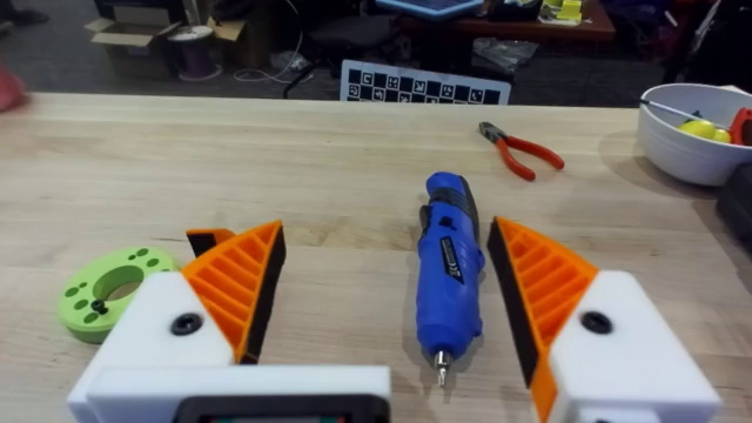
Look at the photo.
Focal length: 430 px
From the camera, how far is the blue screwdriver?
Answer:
around 11.6 inches
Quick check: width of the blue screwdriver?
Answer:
around 1.8 inches
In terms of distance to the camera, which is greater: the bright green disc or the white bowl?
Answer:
the white bowl
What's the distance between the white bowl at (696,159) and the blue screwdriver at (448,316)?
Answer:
around 13.5 inches
